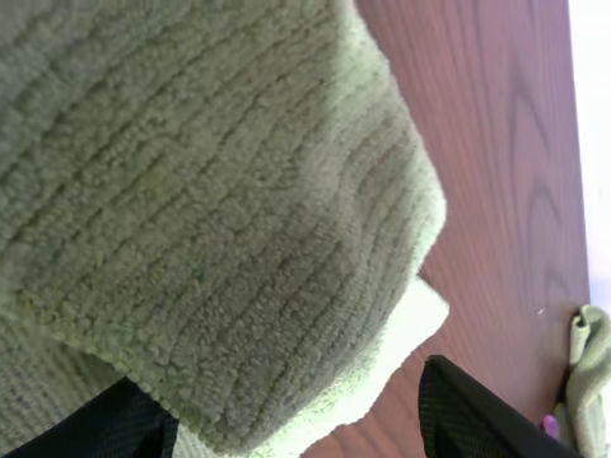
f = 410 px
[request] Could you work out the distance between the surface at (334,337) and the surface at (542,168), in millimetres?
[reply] about 272 millimetres
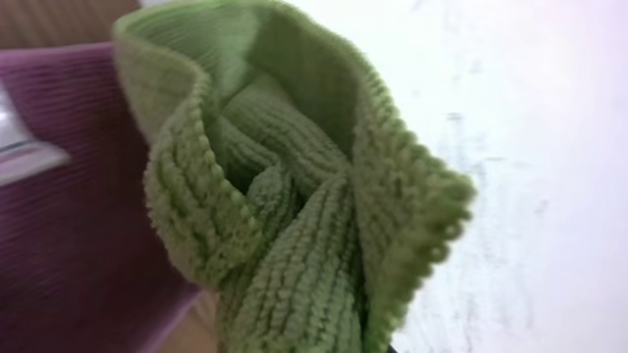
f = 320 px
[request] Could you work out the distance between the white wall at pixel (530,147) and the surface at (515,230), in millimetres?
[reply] about 60 millimetres
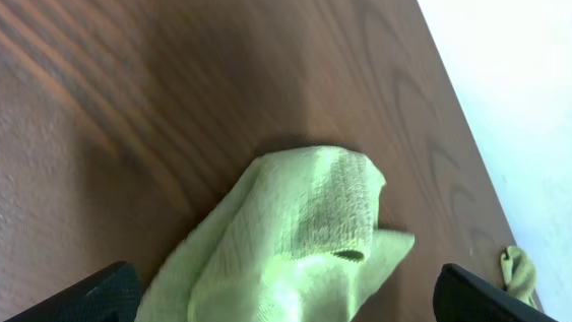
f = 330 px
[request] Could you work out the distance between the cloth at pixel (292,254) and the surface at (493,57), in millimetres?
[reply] about 374 millimetres
